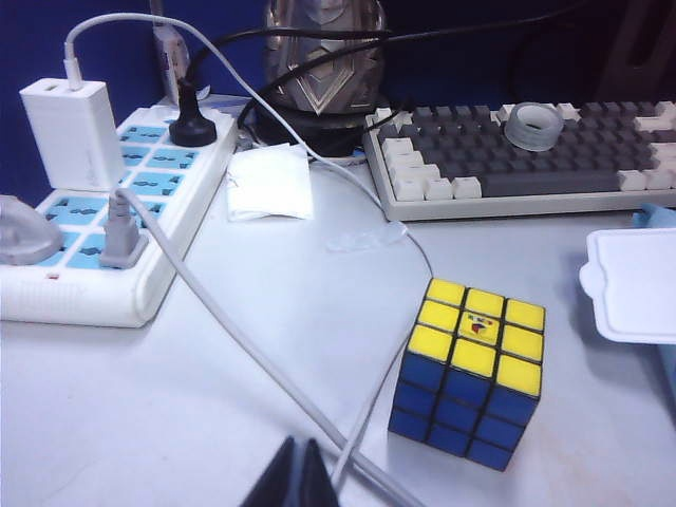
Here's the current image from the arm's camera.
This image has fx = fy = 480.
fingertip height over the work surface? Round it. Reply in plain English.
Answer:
The drop is 13 centimetres.
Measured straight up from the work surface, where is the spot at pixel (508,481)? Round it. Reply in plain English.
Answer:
It's 0 centimetres up.
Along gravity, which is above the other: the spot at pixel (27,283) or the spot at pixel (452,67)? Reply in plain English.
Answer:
The spot at pixel (452,67) is higher.
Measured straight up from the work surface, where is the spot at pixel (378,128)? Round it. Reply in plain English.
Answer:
Its height is 4 centimetres.
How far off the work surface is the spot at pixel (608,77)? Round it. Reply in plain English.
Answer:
It's 6 centimetres up.
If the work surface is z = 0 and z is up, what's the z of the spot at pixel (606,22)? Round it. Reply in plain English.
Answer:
It's 11 centimetres up.
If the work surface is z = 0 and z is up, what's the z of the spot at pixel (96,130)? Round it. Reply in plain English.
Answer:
Its height is 8 centimetres.
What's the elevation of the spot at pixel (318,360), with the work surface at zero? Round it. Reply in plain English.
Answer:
Its height is 0 centimetres.
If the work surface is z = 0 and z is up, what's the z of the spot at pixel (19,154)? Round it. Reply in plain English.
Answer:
It's 6 centimetres up.
